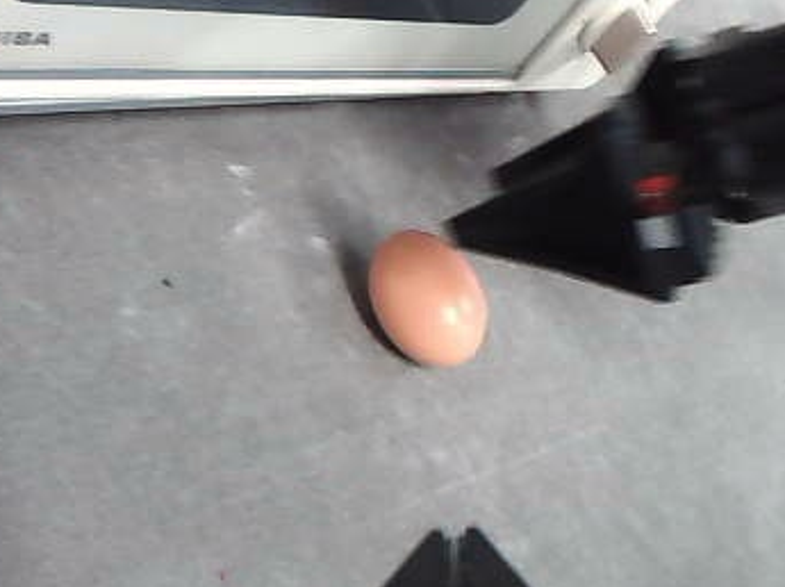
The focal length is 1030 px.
Which way should the end effector shift to line up with the egg, left or right?
Left
Compute the depth of the egg in camera coordinates.
404 mm
